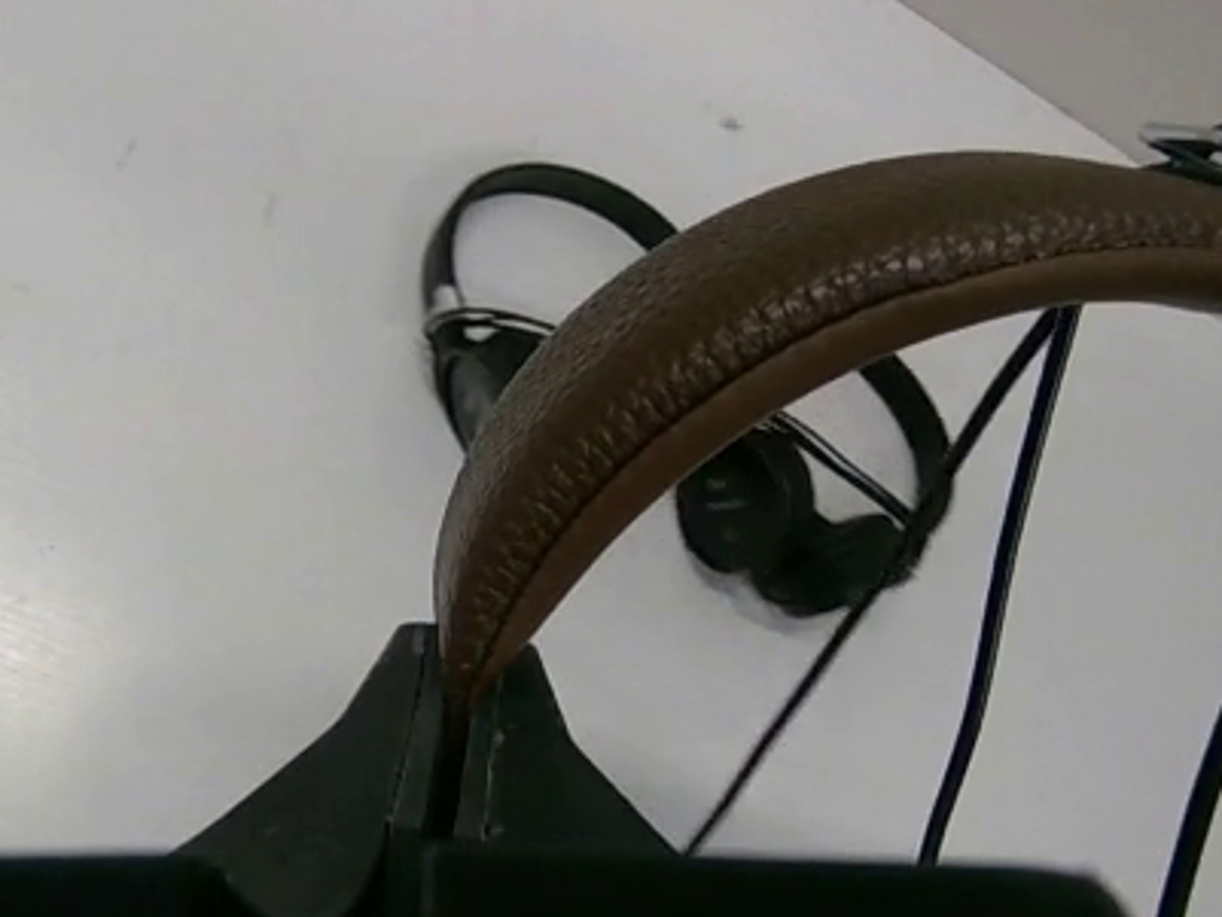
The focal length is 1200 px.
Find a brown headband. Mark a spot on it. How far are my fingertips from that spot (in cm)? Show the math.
Where the fingertips would meet: pixel (469, 660), depth ≈ 14.9 cm
Brown headband: pixel (827, 272), depth ≈ 10.6 cm
Ahead = object depth − fingertip depth = 10.6 − 14.9 = -4.3 cm
Right of the fingertips ≈ 3.3 cm
Down from the fingertips ≈ -3.9 cm
Distance = √(ahead² + right² + down²) = √((-4.3)² + 3.3² + (-3.9)²) = 6.7 cm
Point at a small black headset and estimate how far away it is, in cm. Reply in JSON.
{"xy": [745, 507], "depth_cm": 55.3}
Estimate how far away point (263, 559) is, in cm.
50.7
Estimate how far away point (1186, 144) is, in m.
0.12
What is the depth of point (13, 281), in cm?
48.6
